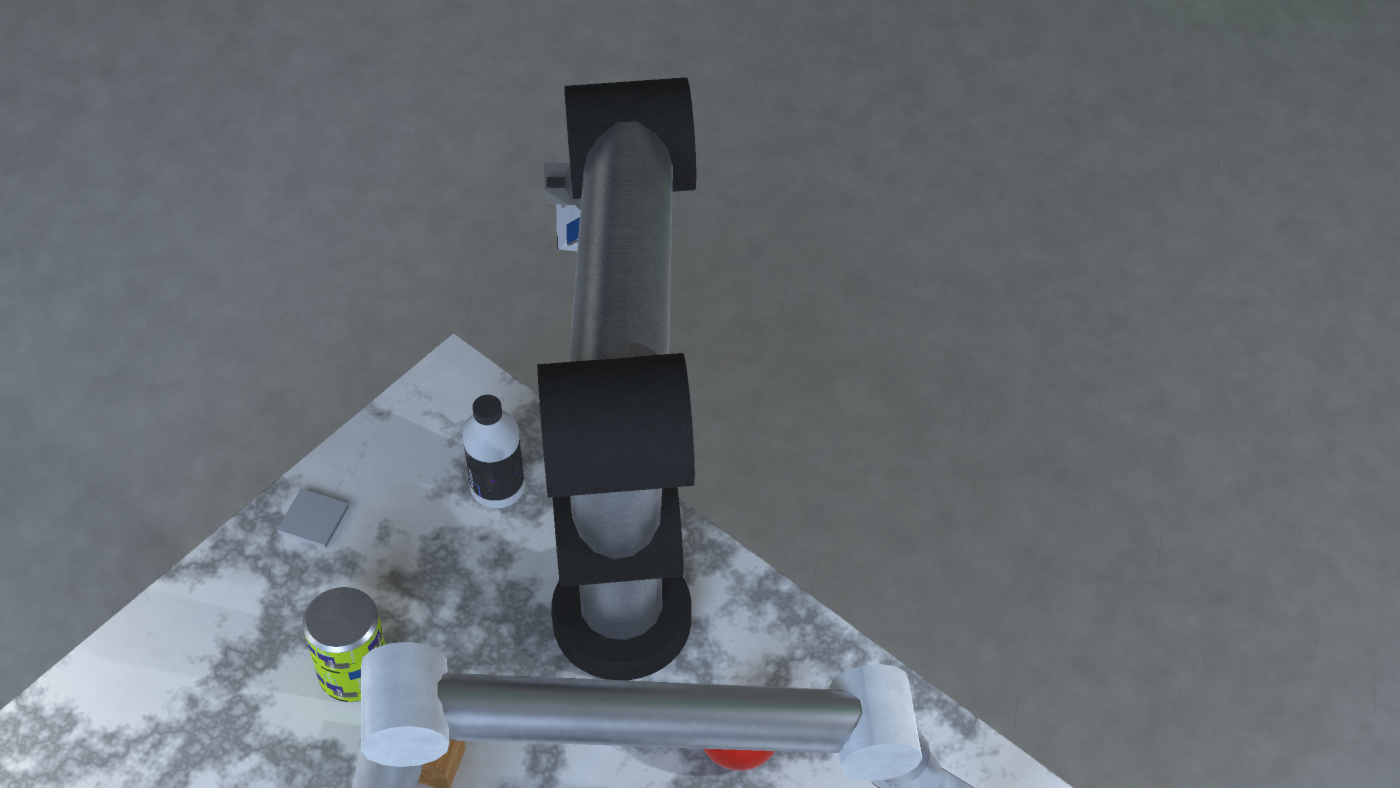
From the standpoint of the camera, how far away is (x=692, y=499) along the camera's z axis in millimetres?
3085

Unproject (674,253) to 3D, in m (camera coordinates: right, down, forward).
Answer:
(-0.041, -0.228, 3.369)

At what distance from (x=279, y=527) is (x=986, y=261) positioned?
1.510 m

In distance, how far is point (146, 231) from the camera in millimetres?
3394

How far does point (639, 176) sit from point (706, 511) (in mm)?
1241

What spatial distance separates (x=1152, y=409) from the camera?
318.5 cm

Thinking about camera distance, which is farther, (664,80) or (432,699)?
(664,80)

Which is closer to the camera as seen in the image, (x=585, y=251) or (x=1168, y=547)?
(x=585, y=251)

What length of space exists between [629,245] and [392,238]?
1.645m

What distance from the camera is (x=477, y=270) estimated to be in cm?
334.6

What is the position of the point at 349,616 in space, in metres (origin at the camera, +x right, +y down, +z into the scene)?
(-0.343, 0.218, 2.029)

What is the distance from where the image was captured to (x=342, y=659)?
2.021 meters

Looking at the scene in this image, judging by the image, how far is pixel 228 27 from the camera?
144.76 inches

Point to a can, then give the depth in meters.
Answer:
[341, 639], 2.013 meters

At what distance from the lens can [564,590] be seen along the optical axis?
2134 millimetres

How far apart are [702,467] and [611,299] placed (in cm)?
138.7

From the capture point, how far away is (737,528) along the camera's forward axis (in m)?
3.055

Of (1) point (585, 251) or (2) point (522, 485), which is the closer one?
(1) point (585, 251)
